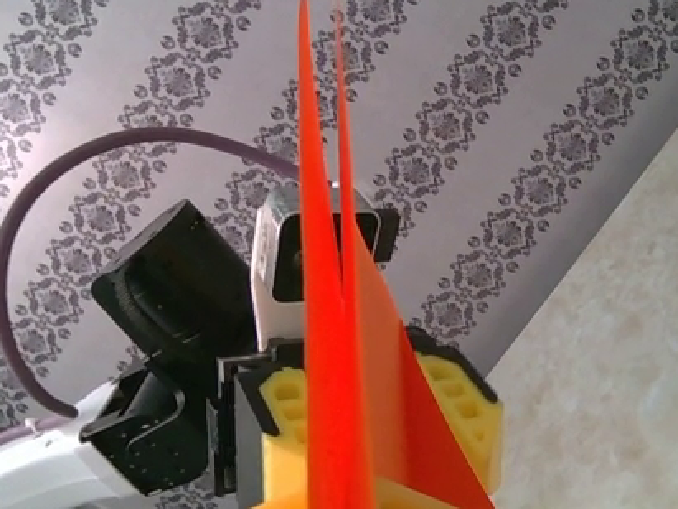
Relative to the camera, point <238, 322> sits at a depth of 31.4 centimetres.
Comparing point <602, 373> and point <477, 396>, the smaller distance from the camera belongs to point <477, 396>.
Point <411, 107> appears at a camera distance of 70.4 centimetres.
